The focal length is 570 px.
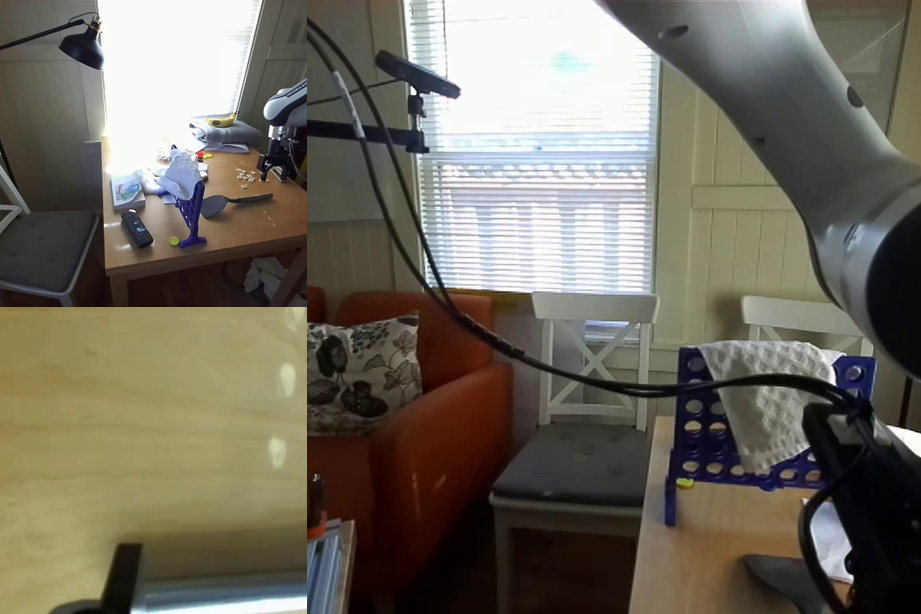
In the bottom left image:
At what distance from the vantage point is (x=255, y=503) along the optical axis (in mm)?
273

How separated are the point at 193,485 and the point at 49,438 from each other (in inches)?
2.77

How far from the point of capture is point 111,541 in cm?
27.1

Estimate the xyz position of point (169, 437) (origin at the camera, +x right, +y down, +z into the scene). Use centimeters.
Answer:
(0.8, -1.1, 27.2)

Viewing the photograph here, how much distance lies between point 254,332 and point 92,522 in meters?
0.118

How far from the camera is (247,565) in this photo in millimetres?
273

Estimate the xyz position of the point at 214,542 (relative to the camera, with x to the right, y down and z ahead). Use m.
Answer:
(0.030, 0.039, 0.272)

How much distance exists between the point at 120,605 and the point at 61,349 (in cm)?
17.2

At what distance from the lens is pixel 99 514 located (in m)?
0.271

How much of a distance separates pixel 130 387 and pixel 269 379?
0.216 feet

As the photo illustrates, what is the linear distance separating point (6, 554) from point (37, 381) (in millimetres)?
82

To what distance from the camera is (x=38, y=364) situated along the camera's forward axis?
0.271 metres

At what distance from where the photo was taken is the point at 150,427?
10.71 inches

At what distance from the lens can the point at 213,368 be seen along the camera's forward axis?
0.273 meters

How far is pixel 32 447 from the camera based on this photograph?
0.889 feet

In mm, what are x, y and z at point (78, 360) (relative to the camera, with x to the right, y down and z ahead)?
(-34, -46, 272)

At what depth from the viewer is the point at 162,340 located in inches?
10.72

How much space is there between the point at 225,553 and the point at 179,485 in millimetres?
39
